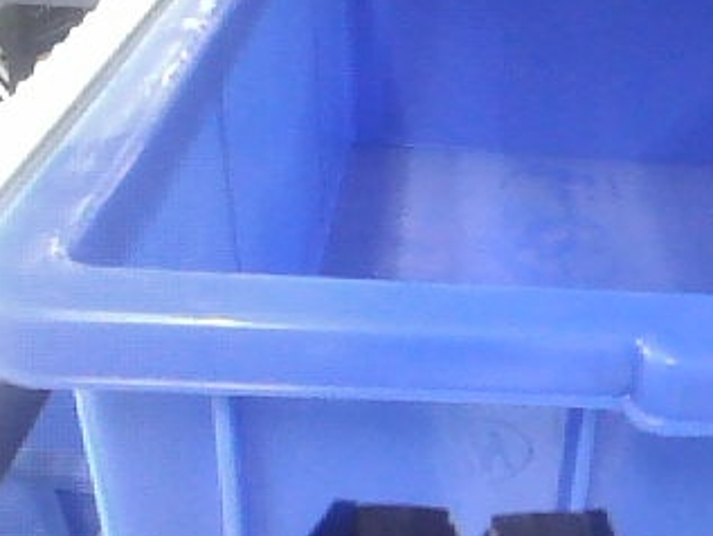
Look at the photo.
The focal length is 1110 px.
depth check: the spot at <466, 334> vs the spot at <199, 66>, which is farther the spot at <199, 66>
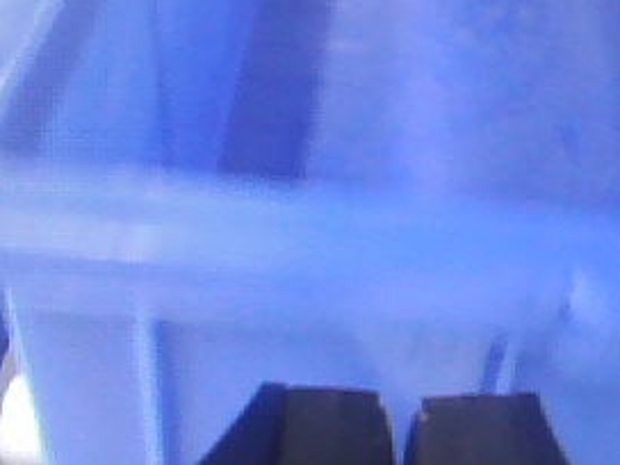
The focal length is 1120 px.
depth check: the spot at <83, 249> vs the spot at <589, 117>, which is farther the spot at <589, 117>
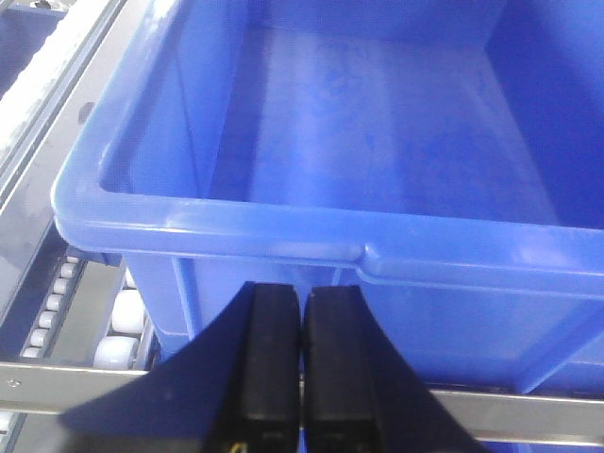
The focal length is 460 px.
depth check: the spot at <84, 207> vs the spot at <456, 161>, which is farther the spot at <456, 161>
